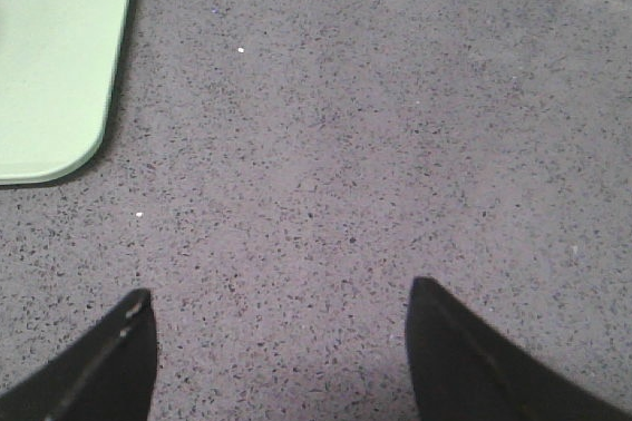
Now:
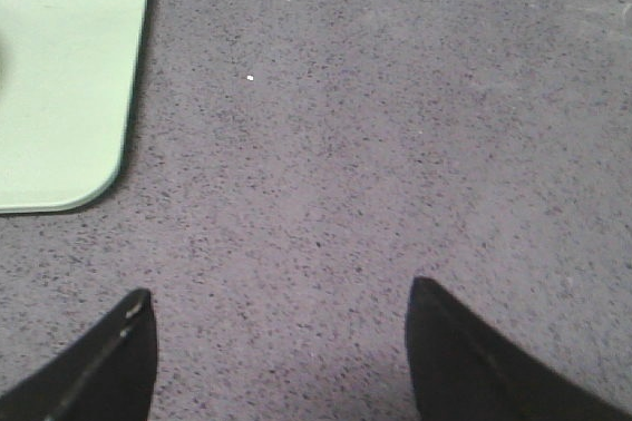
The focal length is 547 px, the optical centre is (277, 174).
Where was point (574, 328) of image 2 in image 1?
[581, 298]
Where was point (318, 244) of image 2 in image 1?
[310, 215]
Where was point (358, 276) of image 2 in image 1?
[351, 247]
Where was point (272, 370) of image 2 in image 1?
[260, 343]
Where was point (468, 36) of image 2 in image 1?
[466, 7]
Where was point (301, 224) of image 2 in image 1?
[292, 195]
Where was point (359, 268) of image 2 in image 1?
[353, 239]
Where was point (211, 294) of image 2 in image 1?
[197, 267]
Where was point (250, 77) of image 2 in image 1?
[240, 49]
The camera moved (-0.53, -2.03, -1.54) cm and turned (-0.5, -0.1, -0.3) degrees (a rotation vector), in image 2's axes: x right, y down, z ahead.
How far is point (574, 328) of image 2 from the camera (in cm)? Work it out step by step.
Same point in image 1: (581, 298)
Lens distortion: small
Without the rotation = (581, 298) rotated by (0.5, 0.1, 0.3) degrees = (581, 295)
Shift in y = 295 - 328 = -33 px
Pixels from centre = 295 - 174 = 121 px
Depth = (focal length * move down - pixels from centre * move ahead) / shift = (547 * (-2.03) - 121 * (-1.54)) / (-33) = (-1110.41 - (-186.34)) / (-33) = -924.07 / (-33) = 28.0 cm
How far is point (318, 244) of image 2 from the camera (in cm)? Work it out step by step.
Same point in image 1: (310, 215)
Lens distortion: small
Without the rotation = (310, 215) rotated by (0.5, 0.1, 0.3) degrees = (311, 210)
Shift in y = 210 - 244 = -34 px
Pixels from centre = 210 - 174 = 36 px
Depth = (focal length * move down - pixels from centre * move ahead) / shift = (547 * (-2.03) - 36 * (-1.54)) / (-34) = (-1110.41 - (-55.44)) / (-34) = -1054.97 / (-34) = 31.0 cm
